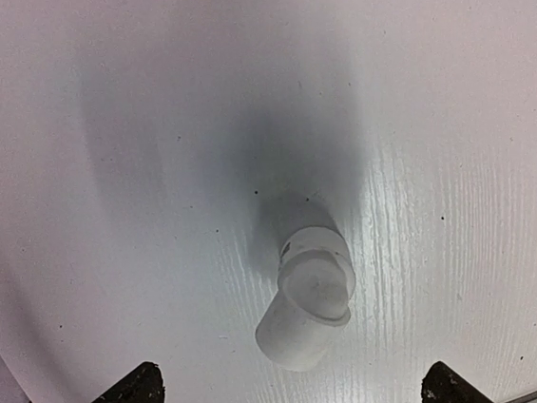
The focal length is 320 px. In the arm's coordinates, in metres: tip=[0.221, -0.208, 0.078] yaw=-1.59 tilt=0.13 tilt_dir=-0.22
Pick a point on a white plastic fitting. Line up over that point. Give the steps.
White plastic fitting: at (307, 314)
Spot straight below the gripper: (295, 322)
Offset right in the image: about 0.005 m
Offset up in the image: about 0.003 m
Image right, in the arm's axes = (cos(yaw), sin(yaw)) = (cos(-1.59), sin(-1.59)) = (-0.019, -1.000)
Image up, in the arm's axes = (-sin(yaw), cos(yaw)) = (1.000, -0.019)
Move = offset right * image right + offset up * image up = 0.005 * (-0.019, -1.000) + 0.003 * (1.000, -0.019) = (0.003, -0.005) m
New position = tip + move = (0.221, -0.208) + (0.003, -0.005) = (0.224, -0.213) m
Length of the move = sqrt(0.003^2 + (-0.005)^2) = 0.006 m
Lined up before moving (within 0.02 m)? 0.006 < 0.02, so yes
